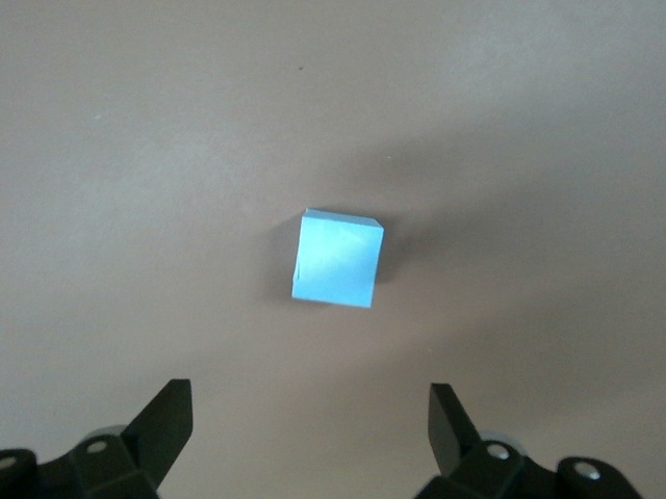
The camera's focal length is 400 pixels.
- Could you tell me how far apart the surface at (61, 362) and the surface at (579, 135) really are?
[1] 26.6 centimetres [2] 49.7 centimetres
- [2] 49.7 centimetres
- Tell me which of the surface at (169, 464) and the surface at (370, 417) sits nearer to the lens.
[1] the surface at (370, 417) [2] the surface at (169, 464)
- [2] the surface at (169, 464)
- Depth to the surface at (579, 135), please.
[1] 34.4 centimetres [2] 16.2 centimetres
- [1] 34.4 centimetres
- How far off is the surface at (271, 224) from whoever took this picture?
[1] 34.6 centimetres [2] 66.3 centimetres [3] 18.0 centimetres [4] 9.4 centimetres
- [1] 34.6 centimetres
- how far between the surface at (453, 159) and the surface at (370, 417)
[1] 25.1 centimetres [2] 46.3 centimetres
- [1] 25.1 centimetres
- how far is it the surface at (169, 464) to the surface at (248, 68)
[1] 42.7 centimetres [2] 28.7 centimetres
- [2] 28.7 centimetres
- How far into the scene is the surface at (248, 68), counting from the camera?
[1] 32.0 centimetres [2] 47.5 centimetres
- [1] 32.0 centimetres
